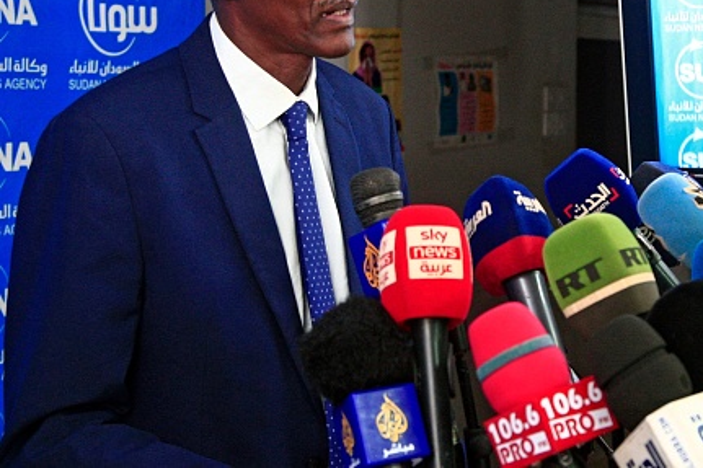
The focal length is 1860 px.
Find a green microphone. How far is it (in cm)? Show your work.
Position in the image: (597, 273)
Opposite edges: (570, 222), (622, 313)
Size in the image = √((622 - 570)² + (313 - 222)²) = 105 px
True size ≈ 7.8 cm
Depth = focal length × true size / size in the image = 1860 × 7.8 / 105 = 138.2 cm
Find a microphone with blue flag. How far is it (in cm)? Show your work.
Position in the image: (601, 196)
Opposite edges: (561, 163), (677, 281)
Size in the image = √((677 - 561)² + (281 - 163)²) = 165 px
True size ≈ 14.7 cm
Depth = focal length × true size / size in the image = 1860 × 14.7 / 165 = 165.7 cm
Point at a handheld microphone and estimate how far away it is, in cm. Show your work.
Position in the image: (511, 247)
Opposite edges: (488, 180), (563, 348)
Size in the image = √((563 - 488)² + (348 - 180)²) = 184 px
True size ≈ 15.2 cm
Depth = focal length × true size / size in the image = 1860 × 15.2 / 184 = 153.7 cm
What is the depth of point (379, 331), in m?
1.37
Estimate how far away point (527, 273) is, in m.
1.49
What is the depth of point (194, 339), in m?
1.72
